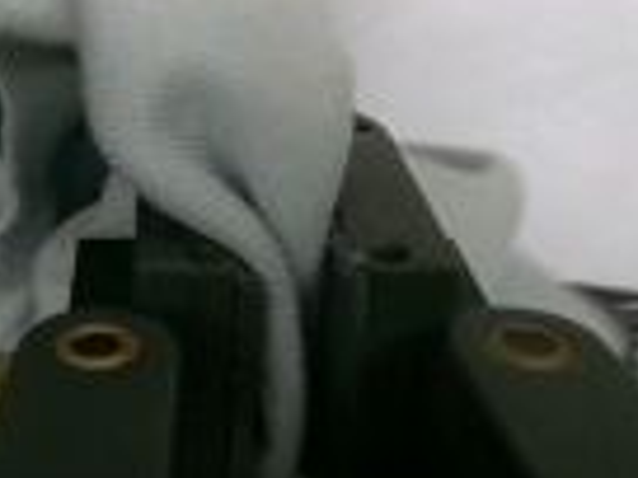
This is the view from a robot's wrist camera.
The camera depth at the spot at (485,381) is 0.073 meters.
The spot at (199,171) lies at roughly 0.087 meters from the camera.
The straight-line distance between the spot at (485,381) and the spot at (110,321) is 0.027 meters.
In this image, the depth of the spot at (537,386) is roughly 0.073 meters.
The nearer to the camera, of the spot at (110,321) and the spot at (443,67), is the spot at (110,321).
